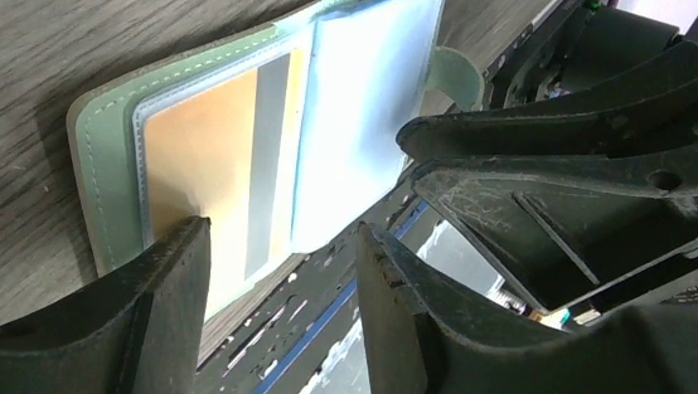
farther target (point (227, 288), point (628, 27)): Point (628, 27).
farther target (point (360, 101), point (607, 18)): Point (607, 18).
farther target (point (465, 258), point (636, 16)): Point (465, 258).
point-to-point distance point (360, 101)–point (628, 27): 10.3 inches.
